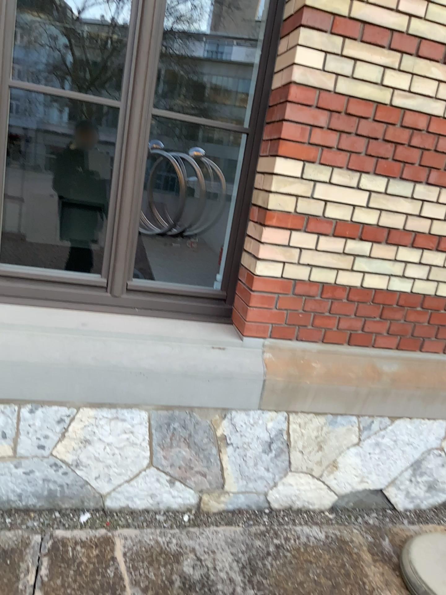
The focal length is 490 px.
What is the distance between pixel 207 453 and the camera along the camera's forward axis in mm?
2213

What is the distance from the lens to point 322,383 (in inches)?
89.0

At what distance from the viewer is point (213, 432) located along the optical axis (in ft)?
7.17

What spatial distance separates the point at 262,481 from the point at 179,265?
1.11 meters

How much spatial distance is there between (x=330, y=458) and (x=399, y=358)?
59 cm

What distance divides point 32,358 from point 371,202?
155cm

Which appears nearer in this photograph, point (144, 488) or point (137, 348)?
point (137, 348)

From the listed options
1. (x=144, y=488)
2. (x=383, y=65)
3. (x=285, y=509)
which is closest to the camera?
(x=383, y=65)

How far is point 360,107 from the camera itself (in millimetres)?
2031

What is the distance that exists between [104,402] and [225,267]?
0.84 meters

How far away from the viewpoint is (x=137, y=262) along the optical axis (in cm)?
232

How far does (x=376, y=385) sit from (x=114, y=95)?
5.75 feet

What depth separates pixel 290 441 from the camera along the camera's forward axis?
229cm

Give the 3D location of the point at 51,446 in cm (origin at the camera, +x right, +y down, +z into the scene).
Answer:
(-70, 64, 203)

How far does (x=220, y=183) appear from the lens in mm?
2658

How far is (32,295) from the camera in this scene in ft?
7.11

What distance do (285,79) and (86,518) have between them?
2.02 metres

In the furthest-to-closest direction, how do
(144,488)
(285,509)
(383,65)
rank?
(285,509) > (144,488) > (383,65)

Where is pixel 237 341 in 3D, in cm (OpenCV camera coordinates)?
(7, 23, 221)

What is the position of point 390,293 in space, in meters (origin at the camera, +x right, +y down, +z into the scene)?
(0.79, 0.01, 2.31)

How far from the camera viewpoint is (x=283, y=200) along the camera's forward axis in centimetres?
209

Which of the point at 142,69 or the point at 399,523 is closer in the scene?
the point at 142,69
